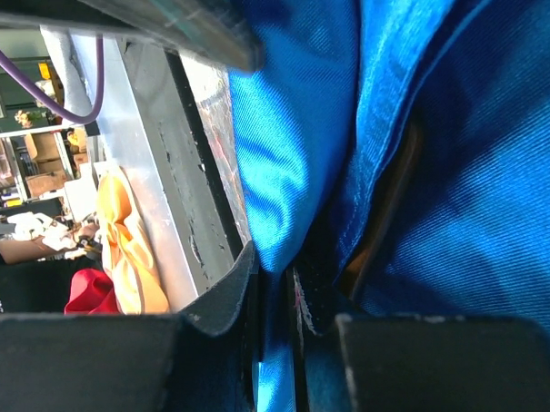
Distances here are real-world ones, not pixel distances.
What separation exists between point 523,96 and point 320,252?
0.240 feet

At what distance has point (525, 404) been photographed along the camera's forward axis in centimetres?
2.9

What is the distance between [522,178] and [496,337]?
0.167 feet

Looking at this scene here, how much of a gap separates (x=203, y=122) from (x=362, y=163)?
0.466ft

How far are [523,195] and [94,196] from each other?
0.948 m

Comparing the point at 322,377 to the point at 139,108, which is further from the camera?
the point at 139,108

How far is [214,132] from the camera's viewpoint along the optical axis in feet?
0.669

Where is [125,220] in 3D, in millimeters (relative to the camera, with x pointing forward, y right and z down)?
(568, -239, 22)

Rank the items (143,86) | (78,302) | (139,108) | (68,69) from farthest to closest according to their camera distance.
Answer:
(68,69), (78,302), (139,108), (143,86)

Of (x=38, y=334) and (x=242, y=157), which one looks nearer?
(x=38, y=334)

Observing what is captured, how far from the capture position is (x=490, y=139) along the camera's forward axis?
7.3 cm

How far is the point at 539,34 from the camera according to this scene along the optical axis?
0.201 feet

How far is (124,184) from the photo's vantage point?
567mm

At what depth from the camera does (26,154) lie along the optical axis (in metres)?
2.852

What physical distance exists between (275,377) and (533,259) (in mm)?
87

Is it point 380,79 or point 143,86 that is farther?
point 143,86

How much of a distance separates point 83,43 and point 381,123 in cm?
62.8

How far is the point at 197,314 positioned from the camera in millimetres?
78

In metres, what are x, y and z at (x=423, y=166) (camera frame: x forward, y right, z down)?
(0.089, 0.037, -0.010)

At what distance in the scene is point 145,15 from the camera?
0.244ft

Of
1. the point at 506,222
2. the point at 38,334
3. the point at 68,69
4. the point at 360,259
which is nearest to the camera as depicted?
the point at 38,334

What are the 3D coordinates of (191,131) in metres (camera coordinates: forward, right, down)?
(0.239, -0.056, -0.051)

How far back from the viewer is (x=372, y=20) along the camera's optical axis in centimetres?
8.6
